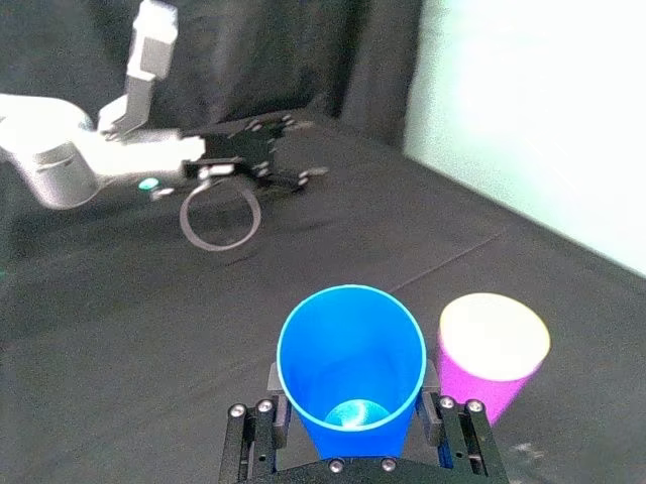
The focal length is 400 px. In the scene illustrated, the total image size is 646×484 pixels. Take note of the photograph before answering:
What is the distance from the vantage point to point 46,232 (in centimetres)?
51.9

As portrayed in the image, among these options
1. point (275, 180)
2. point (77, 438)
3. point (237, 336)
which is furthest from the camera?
point (275, 180)

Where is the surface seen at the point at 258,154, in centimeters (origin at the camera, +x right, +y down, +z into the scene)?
(-7.2, -10.0, 42.2)

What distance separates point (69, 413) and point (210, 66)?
2.227 feet

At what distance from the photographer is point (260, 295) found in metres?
0.421

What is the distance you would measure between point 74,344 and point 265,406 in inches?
12.08

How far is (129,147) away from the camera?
38.5 cm

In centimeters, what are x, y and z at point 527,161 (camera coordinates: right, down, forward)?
(40.6, -17.6, 80.0)

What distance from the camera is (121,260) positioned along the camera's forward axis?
472 millimetres

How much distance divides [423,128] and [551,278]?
2.233 feet

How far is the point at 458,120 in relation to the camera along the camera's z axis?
91.8 centimetres

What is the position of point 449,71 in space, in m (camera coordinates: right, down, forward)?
(0.279, -0.404, 0.898)

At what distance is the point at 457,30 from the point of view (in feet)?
2.774

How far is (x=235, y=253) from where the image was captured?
481mm

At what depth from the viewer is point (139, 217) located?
1.799ft

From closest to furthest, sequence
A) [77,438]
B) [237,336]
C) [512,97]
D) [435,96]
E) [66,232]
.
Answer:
[77,438] → [237,336] → [66,232] → [512,97] → [435,96]

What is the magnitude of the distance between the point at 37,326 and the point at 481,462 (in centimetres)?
42.3

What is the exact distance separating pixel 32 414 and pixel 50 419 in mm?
17

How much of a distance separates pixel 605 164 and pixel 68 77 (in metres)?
0.939

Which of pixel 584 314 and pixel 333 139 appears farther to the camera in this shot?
pixel 333 139

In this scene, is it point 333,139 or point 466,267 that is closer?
point 466,267

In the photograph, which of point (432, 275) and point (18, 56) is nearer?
point (432, 275)

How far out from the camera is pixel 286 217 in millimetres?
545
